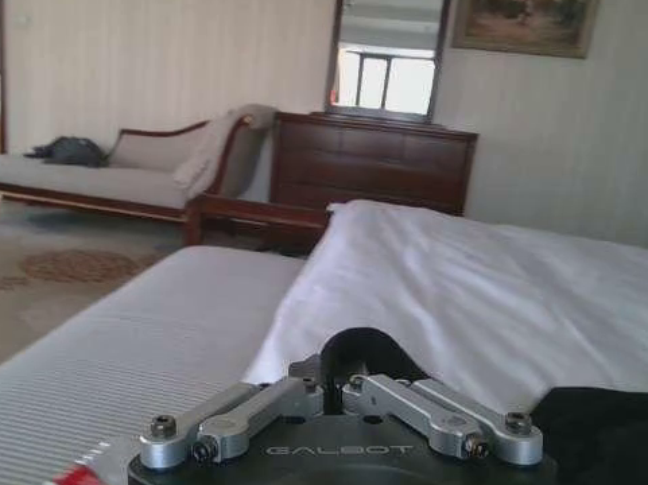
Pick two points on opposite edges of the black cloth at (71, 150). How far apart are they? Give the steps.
Physical size ≈ 48.9 cm
Endpoints: (33, 148), (103, 153)
Size in pixels = sqrt((103 - 33)^2 + (153 - 148)^2) = 70 px
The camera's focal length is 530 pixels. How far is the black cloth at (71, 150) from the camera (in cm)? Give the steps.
Distance from the camera = focal length * physical size / size in pixels = 530 * 48.9 / 70 = 370.2 cm
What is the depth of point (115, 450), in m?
0.558
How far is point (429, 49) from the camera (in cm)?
326.5
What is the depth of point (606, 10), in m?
3.091
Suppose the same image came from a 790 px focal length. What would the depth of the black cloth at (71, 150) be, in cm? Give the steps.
Distance from the camera = focal length * physical size / size in pixels = 790 * 48.9 / 70 = 551.9 cm
